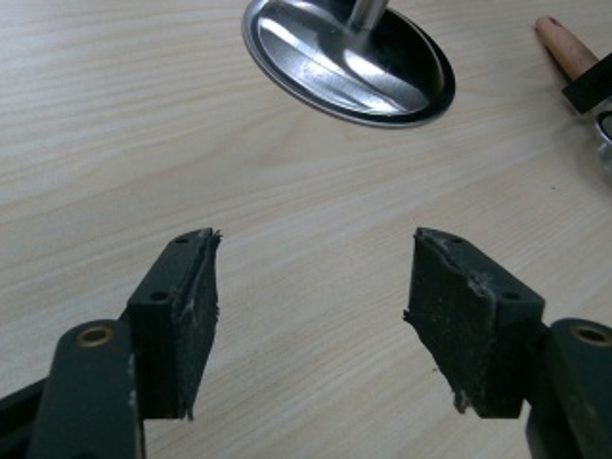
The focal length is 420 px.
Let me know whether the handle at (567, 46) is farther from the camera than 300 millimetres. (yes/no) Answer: yes
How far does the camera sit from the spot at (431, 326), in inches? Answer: 3.6 inches
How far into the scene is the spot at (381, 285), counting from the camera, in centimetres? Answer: 18.6 centimetres
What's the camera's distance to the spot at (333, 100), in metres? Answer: 0.241 metres
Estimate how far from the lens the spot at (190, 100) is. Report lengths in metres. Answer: 0.212 metres
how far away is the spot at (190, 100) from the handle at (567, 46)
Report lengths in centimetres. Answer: 32.6 centimetres
